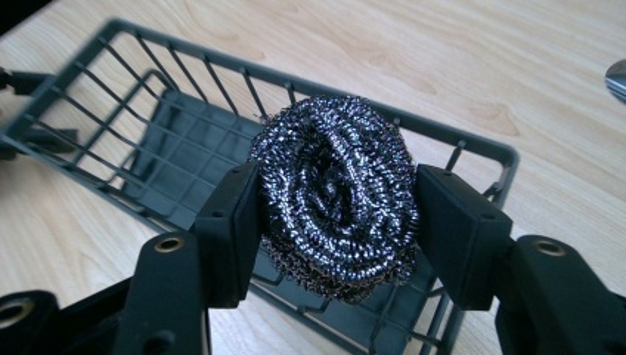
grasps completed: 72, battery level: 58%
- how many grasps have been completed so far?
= 72 grasps have been completed so far.
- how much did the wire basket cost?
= can't tell from the photo
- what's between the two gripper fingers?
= a shiny steel-wool scourer is between the gripper fingers.
- the depth at the round steel-wool scourer at x=335, y=178 in inches?
= 3.8
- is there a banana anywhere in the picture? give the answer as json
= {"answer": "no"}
- The spot at pixel x=600, y=120 is it farther from camera than the spot at pixel x=208, y=249? Return a boolean.
= True
